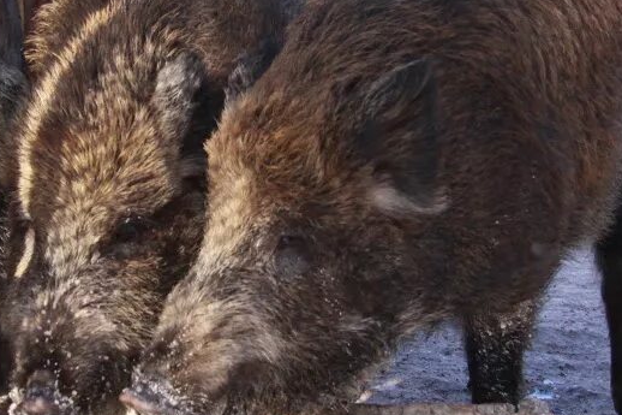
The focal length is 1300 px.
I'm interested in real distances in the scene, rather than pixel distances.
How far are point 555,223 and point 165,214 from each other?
1117 mm

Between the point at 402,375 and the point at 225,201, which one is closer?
the point at 225,201

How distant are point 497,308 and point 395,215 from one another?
0.51 m

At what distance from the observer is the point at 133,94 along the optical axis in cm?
384

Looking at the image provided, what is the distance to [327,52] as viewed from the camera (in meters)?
3.64

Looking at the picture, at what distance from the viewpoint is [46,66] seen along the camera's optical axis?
4.02 metres

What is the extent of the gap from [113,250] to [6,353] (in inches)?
21.4

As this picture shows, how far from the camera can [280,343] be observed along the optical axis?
3.34m

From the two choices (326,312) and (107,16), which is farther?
(107,16)

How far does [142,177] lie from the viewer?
3.72 meters

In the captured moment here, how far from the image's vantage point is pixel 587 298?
5.94 m

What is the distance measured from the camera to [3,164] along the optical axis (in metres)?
3.81

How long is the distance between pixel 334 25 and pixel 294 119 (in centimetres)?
40

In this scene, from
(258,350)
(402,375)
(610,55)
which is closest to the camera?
(258,350)

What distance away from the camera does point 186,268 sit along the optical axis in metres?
3.78

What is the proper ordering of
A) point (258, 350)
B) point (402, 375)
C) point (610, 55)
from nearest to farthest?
point (258, 350)
point (610, 55)
point (402, 375)

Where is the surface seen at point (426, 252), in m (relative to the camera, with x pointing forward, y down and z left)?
(3.53, 0.12, -0.31)

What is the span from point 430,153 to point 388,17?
0.51 meters

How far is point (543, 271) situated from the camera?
3.83 metres

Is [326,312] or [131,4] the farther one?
[131,4]

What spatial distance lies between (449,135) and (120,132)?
949 mm

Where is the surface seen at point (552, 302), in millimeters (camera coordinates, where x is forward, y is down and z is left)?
(5877, 420, -1070)

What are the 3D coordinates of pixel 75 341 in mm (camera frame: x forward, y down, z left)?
(3466, 357, 632)
